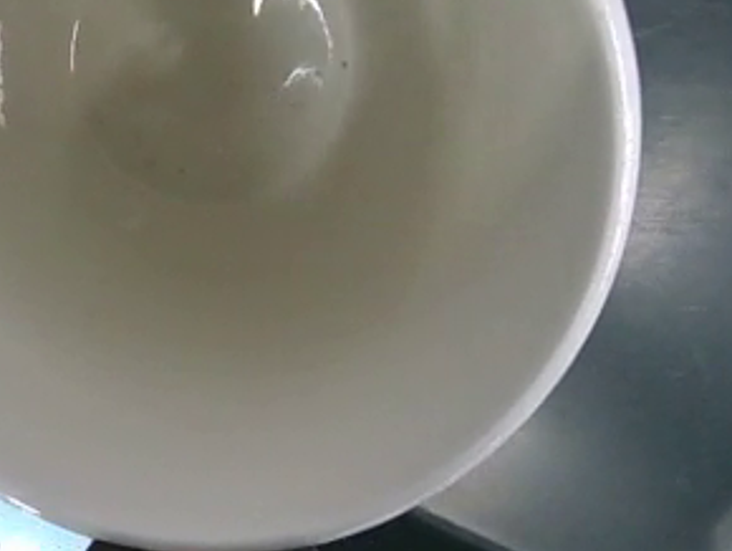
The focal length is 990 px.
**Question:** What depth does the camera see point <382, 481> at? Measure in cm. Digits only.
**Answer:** 11.1

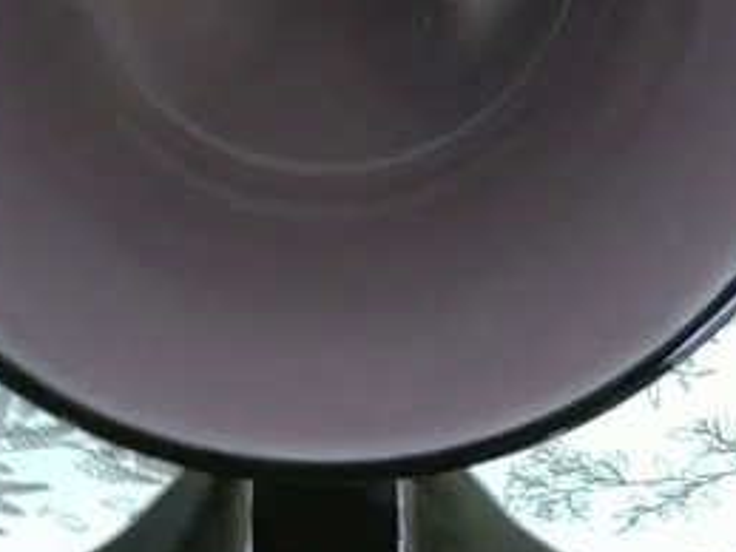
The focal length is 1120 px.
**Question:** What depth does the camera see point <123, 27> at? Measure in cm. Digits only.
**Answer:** 15.2

